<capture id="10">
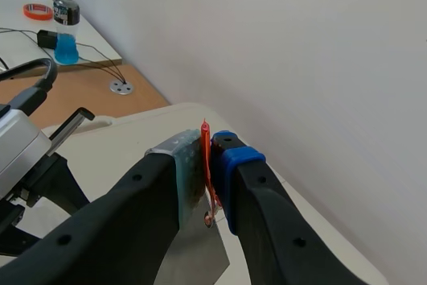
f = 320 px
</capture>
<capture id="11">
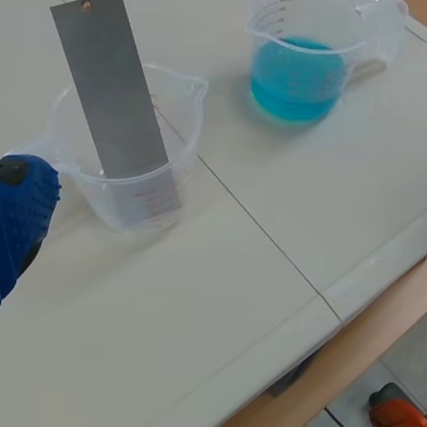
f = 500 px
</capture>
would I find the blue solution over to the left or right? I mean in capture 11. right
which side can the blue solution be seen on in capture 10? left
